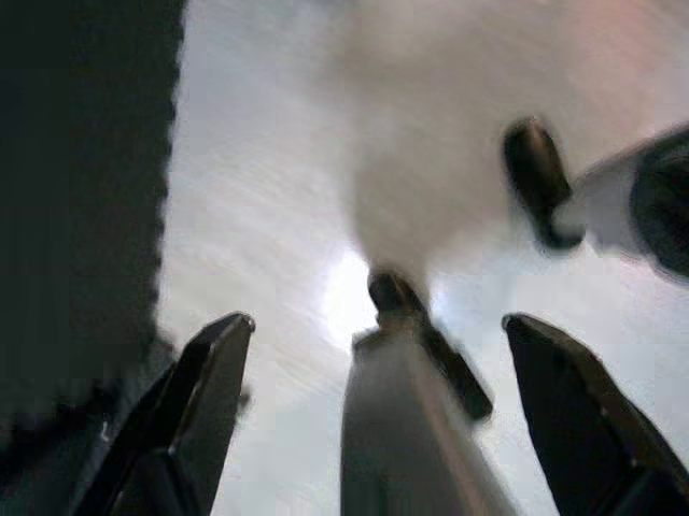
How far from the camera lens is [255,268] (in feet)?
2.159

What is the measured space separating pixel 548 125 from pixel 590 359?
1.953ft

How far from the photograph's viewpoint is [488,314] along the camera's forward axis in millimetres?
626

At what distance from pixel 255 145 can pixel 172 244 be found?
19.2cm

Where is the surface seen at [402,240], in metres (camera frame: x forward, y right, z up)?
(0.625, 0.077, 0.024)

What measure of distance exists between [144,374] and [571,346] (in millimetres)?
692

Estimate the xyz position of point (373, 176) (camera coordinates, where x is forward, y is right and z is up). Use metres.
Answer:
(0.618, 0.035, 0.113)

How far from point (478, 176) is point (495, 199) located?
1.56 inches

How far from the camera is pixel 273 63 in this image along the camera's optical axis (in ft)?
1.961

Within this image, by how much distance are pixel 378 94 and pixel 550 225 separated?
0.948ft

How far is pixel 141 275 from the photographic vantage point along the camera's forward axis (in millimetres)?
610

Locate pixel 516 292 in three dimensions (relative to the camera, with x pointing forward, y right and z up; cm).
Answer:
(61.8, 23.7, -5.1)

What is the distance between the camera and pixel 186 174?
2.064ft

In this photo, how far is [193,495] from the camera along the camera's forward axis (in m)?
0.077

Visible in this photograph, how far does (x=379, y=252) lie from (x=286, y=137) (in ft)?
0.690

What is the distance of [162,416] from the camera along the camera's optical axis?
7.2 centimetres

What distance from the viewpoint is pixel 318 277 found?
0.641 m

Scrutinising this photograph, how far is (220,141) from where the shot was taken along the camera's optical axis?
62.2 centimetres
